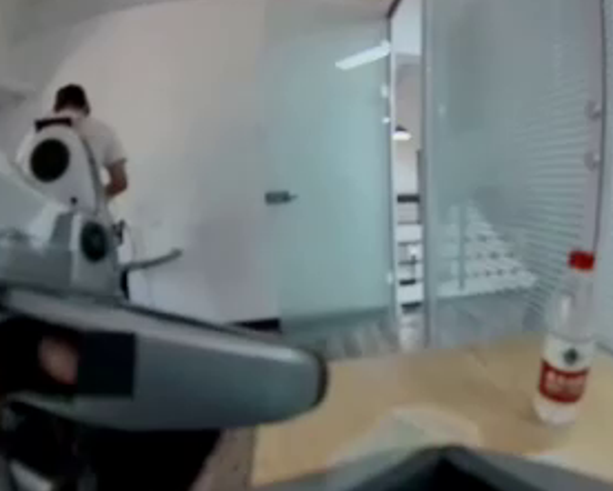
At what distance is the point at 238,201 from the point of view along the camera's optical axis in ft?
7.84

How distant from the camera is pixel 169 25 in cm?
228.4

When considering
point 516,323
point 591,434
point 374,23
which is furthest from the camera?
point 374,23

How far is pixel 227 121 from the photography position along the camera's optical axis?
2.32 meters

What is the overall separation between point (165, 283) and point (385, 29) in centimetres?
232.4

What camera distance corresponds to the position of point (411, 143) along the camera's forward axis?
2.32m

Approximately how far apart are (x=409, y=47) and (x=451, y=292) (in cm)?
196.5

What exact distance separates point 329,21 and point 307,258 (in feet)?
5.39

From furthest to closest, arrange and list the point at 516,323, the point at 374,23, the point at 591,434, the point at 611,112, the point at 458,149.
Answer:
the point at 374,23, the point at 458,149, the point at 516,323, the point at 611,112, the point at 591,434

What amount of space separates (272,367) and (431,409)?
1.229ft

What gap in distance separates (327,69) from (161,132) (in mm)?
1183

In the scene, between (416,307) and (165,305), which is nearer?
(165,305)

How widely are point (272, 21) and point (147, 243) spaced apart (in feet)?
5.38

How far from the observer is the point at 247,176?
236.6 centimetres

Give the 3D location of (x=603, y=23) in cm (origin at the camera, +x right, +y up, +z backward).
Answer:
(47.9, 43.6, -38.8)

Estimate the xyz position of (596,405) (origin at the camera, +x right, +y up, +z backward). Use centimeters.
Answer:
(37.6, -22.0, -30.0)

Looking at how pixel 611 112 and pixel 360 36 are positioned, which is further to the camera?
pixel 360 36

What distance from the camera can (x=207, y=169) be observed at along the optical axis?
2.37 meters

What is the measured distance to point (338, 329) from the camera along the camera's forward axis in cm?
242.8

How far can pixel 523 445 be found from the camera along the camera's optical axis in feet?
0.92

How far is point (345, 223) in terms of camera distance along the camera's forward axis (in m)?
2.33

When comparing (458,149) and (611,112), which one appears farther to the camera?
(458,149)

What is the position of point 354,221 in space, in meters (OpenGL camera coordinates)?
(0.320, 0.172, -2.324)
